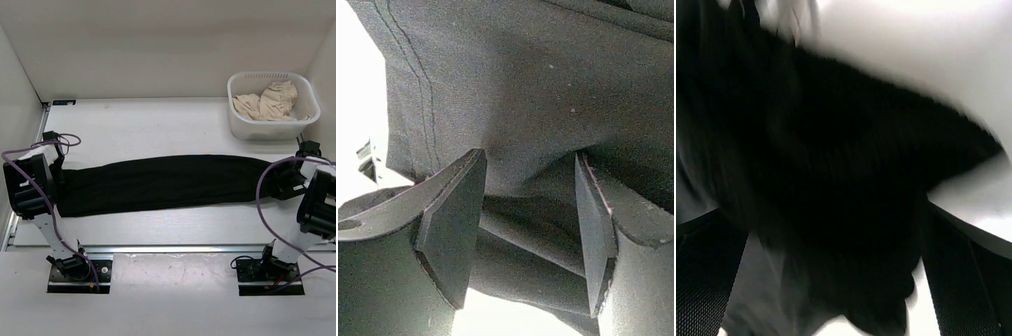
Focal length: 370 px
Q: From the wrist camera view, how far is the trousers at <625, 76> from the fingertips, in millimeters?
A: about 57 millimetres
